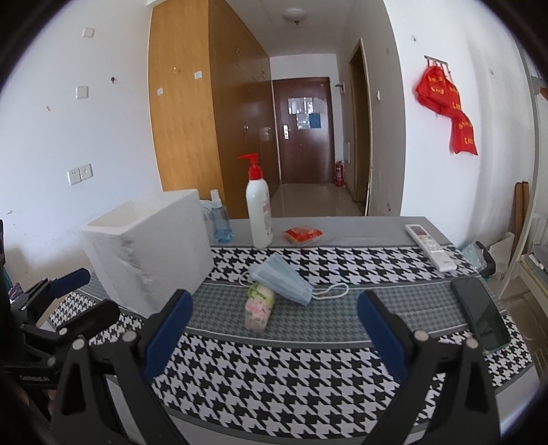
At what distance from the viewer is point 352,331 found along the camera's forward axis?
0.24 meters

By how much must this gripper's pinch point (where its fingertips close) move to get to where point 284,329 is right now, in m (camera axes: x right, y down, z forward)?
(0.012, 0.093, 0.131)

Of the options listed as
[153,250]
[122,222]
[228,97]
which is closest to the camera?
[153,250]

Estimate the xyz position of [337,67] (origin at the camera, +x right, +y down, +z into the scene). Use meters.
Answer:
(1.119, -2.958, 2.759)

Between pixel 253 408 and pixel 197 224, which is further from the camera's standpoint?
pixel 197 224

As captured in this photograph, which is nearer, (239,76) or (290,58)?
(239,76)

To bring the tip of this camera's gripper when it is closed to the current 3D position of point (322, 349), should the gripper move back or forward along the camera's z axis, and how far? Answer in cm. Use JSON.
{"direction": "forward", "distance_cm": 9.6}

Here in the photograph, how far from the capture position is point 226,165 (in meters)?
1.55

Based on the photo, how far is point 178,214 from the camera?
292 millimetres

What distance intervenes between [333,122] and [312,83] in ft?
2.77

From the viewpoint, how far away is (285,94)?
3.18 m

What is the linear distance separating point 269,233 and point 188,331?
26.7 cm

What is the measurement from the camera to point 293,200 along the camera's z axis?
305.6 centimetres

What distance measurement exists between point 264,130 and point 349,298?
286.1 cm

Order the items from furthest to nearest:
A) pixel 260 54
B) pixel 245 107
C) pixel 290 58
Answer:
pixel 290 58 > pixel 260 54 > pixel 245 107

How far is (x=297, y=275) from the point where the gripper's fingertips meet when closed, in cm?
17.9

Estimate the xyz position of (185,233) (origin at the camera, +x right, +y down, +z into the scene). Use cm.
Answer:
(-14.1, 0.1, 31.3)

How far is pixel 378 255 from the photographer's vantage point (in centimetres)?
38.5

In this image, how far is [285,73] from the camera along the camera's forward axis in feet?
9.79

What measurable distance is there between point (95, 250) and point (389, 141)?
5.671 feet

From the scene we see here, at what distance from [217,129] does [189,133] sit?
8.88 inches

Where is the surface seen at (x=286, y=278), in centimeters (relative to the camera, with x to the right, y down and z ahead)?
(1.7, 6.5, 29.1)

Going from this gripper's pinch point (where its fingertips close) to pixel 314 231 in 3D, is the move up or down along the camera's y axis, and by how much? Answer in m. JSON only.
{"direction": "up", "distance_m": 0.040}

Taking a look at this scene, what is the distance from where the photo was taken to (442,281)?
0.28 metres

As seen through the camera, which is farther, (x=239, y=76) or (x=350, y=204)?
(x=350, y=204)

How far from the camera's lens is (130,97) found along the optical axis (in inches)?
40.56

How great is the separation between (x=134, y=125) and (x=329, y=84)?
3272 millimetres
